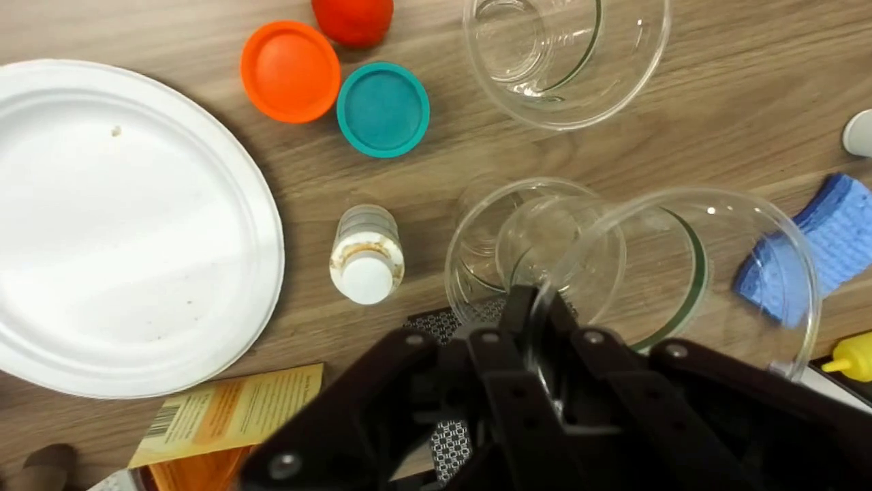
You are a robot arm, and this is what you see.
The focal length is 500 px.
| the teal lid at pixel 383,104 real width | 5.0cm |
| straight-line distance the white bottle at pixel 368,264 to the teal lid at pixel 383,104 | 9.0cm |
| the white bottle at pixel 368,264 camera depth | 25.8cm |
